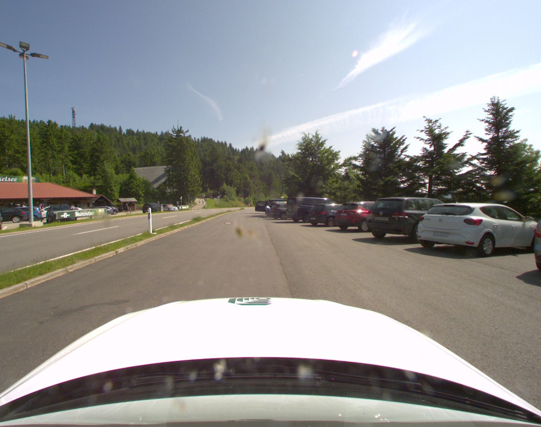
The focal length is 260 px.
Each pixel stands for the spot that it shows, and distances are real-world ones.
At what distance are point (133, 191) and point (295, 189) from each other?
43.5 meters

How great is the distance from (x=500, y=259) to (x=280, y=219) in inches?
658

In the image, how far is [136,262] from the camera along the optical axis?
6.50 m

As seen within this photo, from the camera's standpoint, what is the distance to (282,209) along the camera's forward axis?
74.0 feet

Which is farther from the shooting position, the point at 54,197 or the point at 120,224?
the point at 54,197

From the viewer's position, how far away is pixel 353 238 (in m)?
11.2

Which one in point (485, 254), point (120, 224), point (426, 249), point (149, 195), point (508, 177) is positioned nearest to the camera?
point (485, 254)

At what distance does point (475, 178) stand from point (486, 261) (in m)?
15.9

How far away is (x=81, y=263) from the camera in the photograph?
597cm

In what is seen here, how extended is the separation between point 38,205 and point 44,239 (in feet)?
135

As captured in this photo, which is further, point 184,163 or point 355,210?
point 184,163

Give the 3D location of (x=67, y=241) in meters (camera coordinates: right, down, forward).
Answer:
(-8.12, 1.12, 9.74)

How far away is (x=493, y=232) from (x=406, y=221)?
2406 mm

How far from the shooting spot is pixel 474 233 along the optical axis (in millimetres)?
7744

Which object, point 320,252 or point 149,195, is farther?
point 149,195

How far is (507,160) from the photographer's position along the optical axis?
19006 mm

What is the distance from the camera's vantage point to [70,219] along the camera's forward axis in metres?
20.0

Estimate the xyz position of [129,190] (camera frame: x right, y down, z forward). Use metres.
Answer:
(-33.00, -5.19, 57.84)

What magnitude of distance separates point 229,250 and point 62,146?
91.7 meters

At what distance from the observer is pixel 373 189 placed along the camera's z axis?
2267 centimetres

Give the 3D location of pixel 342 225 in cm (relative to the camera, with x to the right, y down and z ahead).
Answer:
(389, 62, 1496)

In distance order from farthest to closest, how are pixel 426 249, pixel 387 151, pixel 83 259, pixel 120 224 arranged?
pixel 387 151, pixel 120 224, pixel 426 249, pixel 83 259

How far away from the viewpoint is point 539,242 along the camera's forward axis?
5937mm
